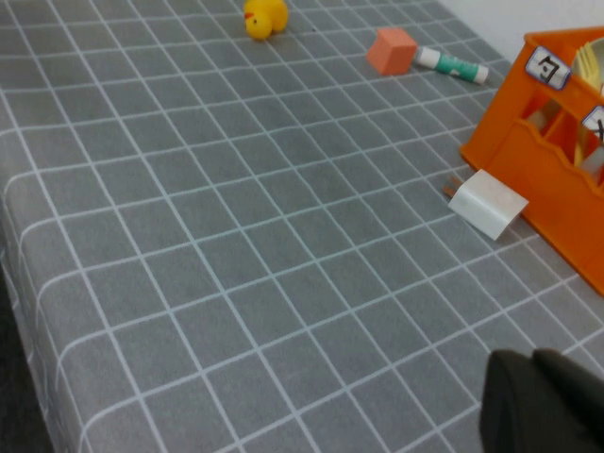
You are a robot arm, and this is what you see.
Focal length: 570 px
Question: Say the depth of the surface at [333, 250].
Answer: 0.452 meters

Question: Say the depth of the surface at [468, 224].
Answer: 0.516 meters

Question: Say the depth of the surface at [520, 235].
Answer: 0.525 meters

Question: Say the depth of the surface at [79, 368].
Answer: 0.340 meters

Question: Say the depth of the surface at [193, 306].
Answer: 0.385 meters

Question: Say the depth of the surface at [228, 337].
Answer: 0.376 meters

